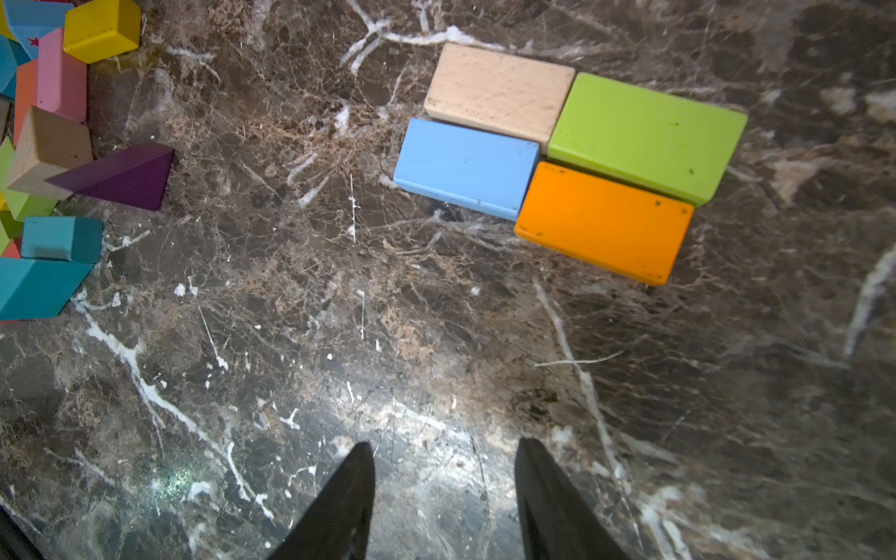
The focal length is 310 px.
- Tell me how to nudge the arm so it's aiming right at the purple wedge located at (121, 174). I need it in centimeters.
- Jog 19.9 centimetres to the left and 5.5 centimetres up.
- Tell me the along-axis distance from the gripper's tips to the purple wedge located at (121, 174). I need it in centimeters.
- About 13.2 centimetres along the axis.
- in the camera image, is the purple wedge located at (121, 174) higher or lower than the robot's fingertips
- The purple wedge located at (121, 174) is higher in the camera image.
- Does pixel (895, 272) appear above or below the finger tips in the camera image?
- Pixel (895, 272) appears above the finger tips in the camera image.
